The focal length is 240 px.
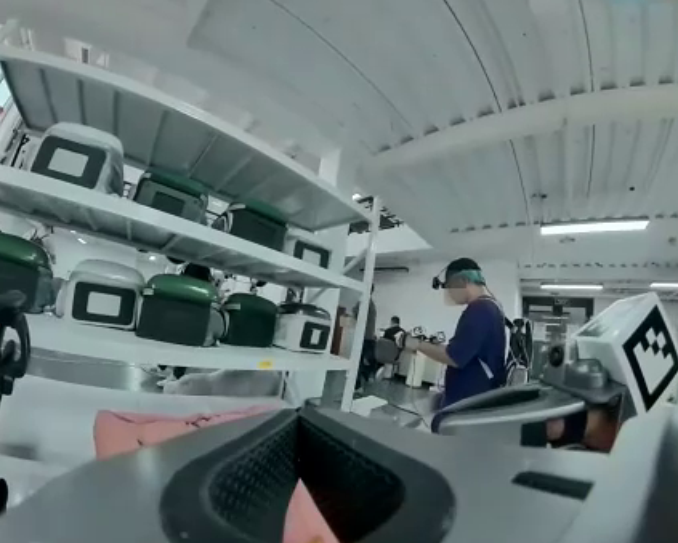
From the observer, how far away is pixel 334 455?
79mm

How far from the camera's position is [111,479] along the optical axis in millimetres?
34

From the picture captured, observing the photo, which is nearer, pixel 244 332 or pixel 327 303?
pixel 244 332

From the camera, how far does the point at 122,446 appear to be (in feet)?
1.150

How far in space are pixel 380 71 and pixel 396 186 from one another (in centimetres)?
133.2

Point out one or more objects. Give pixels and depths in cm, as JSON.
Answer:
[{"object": "pink seat", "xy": [162, 428], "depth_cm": 47.2}]

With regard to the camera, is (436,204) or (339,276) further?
(436,204)

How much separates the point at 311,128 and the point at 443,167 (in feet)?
4.464

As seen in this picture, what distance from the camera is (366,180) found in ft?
7.886

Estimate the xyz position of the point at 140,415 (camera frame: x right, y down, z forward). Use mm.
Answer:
(-522, 397, 453)

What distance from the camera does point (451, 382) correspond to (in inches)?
44.88

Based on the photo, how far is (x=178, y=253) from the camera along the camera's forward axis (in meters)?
1.078

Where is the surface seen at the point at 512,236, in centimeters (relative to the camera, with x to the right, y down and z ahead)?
(237.0, -48.7, 306.5)

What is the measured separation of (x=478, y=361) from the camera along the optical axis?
1041mm

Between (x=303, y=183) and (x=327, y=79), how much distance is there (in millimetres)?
1049

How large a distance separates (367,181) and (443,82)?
1161mm

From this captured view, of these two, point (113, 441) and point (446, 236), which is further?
point (446, 236)

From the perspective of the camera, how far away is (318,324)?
4.146 feet
